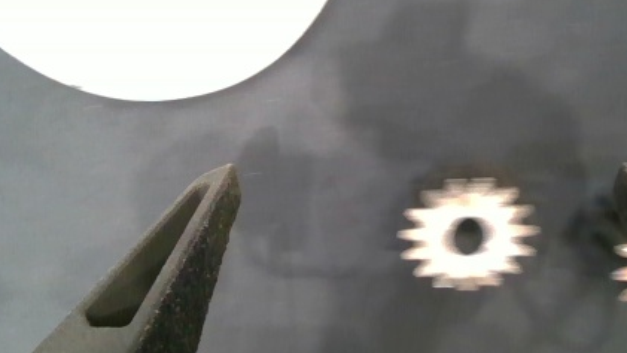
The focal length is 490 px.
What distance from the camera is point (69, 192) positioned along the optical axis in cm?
20.0

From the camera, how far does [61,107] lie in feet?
0.620

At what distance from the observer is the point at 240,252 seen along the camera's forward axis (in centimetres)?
19.7

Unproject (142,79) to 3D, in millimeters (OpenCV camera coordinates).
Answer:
(-56, -32, 174)

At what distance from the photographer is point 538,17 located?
151mm

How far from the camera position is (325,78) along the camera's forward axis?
0.169 metres

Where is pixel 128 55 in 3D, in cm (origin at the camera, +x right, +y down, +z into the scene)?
(-6.0, -4.0, 17.3)

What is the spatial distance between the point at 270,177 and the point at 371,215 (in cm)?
4.0

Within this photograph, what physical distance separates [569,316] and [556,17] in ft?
0.386

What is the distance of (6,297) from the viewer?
8.76 inches

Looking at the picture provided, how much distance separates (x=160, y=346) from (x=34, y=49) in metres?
0.135

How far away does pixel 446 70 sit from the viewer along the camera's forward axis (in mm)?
162

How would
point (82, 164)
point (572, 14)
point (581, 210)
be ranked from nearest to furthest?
1. point (572, 14)
2. point (581, 210)
3. point (82, 164)

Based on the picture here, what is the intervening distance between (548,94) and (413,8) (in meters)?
0.055

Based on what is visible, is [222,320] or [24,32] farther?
[222,320]

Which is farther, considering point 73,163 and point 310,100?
point 73,163

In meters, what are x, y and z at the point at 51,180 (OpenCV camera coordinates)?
(-0.099, 0.002, 0.200)

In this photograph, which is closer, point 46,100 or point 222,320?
point 46,100

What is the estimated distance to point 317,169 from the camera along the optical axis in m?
0.180

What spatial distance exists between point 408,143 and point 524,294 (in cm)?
7.9

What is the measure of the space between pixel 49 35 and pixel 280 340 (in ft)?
0.464

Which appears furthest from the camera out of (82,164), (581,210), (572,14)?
(82,164)

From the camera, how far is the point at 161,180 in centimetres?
19.2
